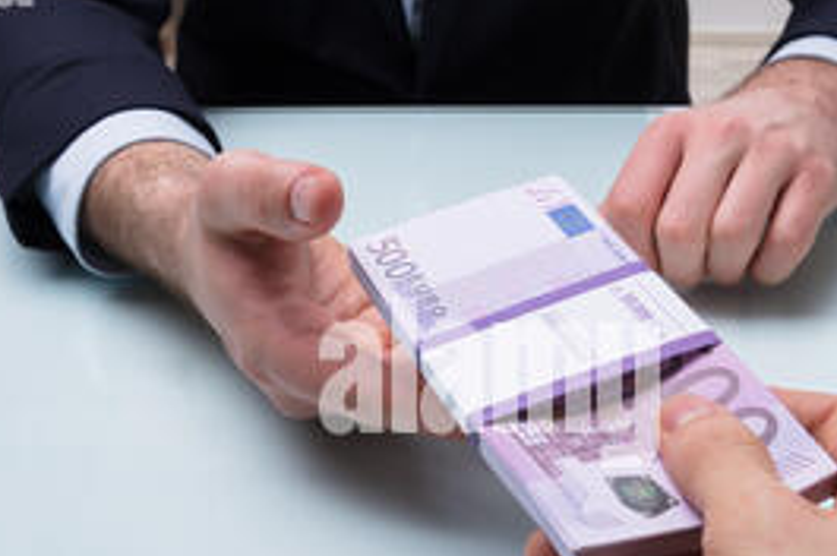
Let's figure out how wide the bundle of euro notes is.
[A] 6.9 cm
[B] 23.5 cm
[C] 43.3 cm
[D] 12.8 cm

[A]

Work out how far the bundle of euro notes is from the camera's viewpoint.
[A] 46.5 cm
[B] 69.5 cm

[A]

